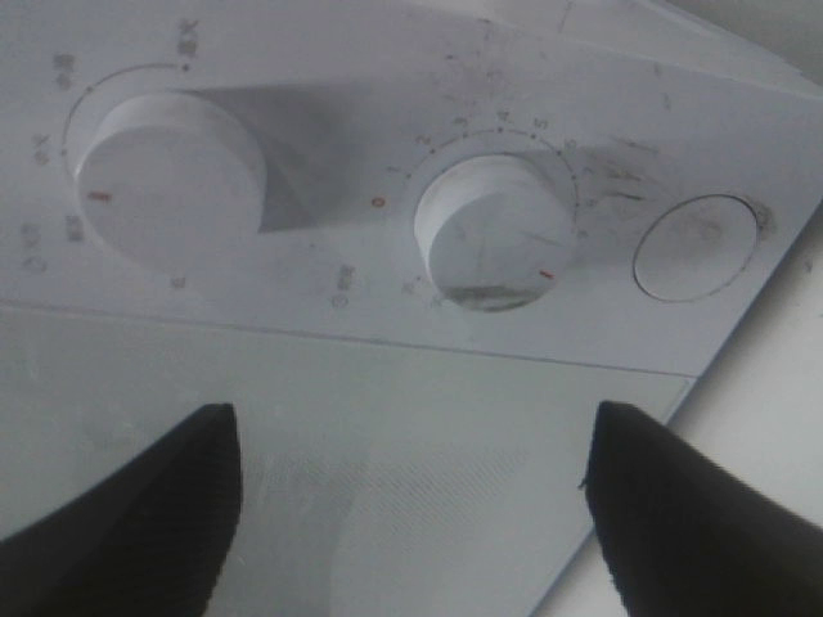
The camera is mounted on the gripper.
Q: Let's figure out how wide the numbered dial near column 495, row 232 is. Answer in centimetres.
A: The real width of the numbered dial near column 495, row 232 is roughly 3.5 cm.
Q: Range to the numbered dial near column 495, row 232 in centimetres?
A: The camera sees the numbered dial near column 495, row 232 at a depth of 14.8 cm.
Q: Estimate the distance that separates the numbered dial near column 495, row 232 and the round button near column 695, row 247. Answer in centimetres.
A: Measured point to point, the numbered dial near column 495, row 232 and the round button near column 695, row 247 are 6.8 cm apart.
